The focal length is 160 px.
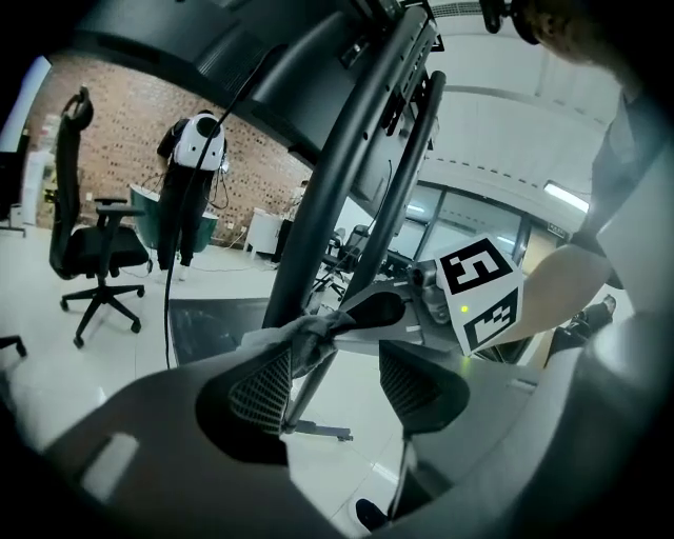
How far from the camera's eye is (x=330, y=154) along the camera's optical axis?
15.8cm

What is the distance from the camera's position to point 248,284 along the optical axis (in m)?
1.756

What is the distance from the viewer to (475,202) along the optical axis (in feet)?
7.914

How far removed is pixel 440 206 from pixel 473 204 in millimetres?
670

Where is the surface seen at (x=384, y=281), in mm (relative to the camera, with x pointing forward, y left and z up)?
(193, -61, -19)

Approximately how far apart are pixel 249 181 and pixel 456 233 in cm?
395.2

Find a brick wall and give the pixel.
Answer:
(120, 110)

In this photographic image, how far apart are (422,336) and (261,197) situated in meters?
3.264

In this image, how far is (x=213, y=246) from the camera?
2.320m

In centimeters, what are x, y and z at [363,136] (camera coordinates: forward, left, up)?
(15.7, -3.3, 15.6)

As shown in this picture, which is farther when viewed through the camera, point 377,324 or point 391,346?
point 377,324

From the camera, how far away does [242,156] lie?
6.954ft

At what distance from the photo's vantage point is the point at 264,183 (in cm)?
262.1

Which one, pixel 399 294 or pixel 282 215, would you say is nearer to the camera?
pixel 399 294

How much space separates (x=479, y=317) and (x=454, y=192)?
374.2 centimetres

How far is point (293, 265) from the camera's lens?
0.176 m

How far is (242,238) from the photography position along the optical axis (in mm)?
2740

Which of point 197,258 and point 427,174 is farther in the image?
point 427,174
